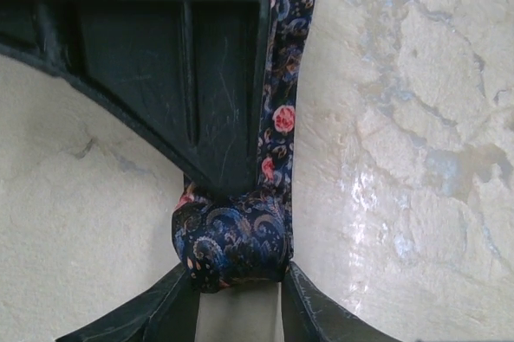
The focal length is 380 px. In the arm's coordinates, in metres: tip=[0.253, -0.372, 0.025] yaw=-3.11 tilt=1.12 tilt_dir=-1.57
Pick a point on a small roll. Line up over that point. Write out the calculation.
Small roll: at (233, 242)
Going straight down, the gripper lands at: (240, 267)
Gap right in the picture ≈ -0.003 m
Gap up in the picture ≈ 0.006 m
Picture right, in the arm's axes = (cos(yaw), sin(yaw)) = (cos(-3.11), sin(-3.11)) = (-1.000, -0.032)
Picture up, in the arm's axes = (-sin(yaw), cos(yaw)) = (0.032, -1.000)
Move = gap right × picture right + gap up × picture up = -0.003 × (-1.000, -0.032) + 0.006 × (0.032, -1.000) = (0.003, -0.006) m
Goal = tip + move = (0.253, -0.372) + (0.003, -0.006) = (0.256, -0.378) m
Distance to move = √(0.003² + (-0.006)²) = 0.007 m
Lined up already (within 0.02 m)? 0.007 < 0.02, so yes
